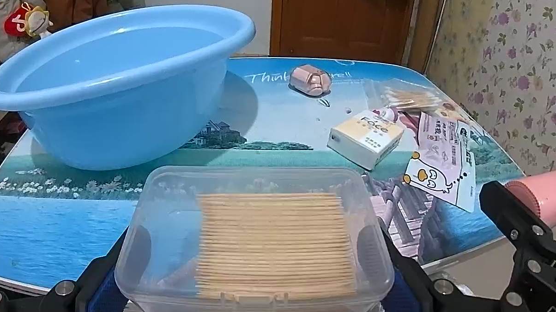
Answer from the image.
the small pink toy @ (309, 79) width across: 4.5 centimetres
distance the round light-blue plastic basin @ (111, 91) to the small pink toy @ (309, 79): 21.6 centimetres
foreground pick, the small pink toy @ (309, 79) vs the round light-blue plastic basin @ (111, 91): the round light-blue plastic basin
